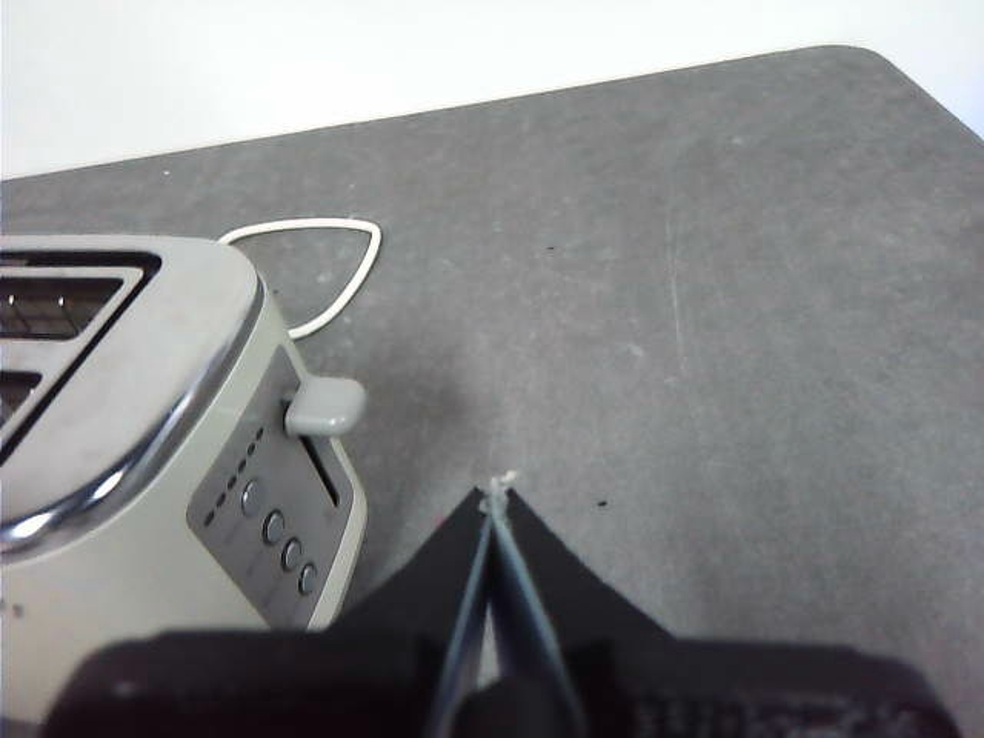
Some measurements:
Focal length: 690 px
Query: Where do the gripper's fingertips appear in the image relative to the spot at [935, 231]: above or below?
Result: below
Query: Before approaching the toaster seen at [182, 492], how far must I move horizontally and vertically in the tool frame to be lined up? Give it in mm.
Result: left 103 mm, down 46 mm
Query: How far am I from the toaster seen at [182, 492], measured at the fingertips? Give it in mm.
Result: 138 mm
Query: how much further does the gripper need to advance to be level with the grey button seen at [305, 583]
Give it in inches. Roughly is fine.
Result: 5 in
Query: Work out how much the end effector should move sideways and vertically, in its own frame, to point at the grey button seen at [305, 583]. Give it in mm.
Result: left 85 mm, down 123 mm
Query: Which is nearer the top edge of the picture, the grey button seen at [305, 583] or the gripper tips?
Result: the gripper tips
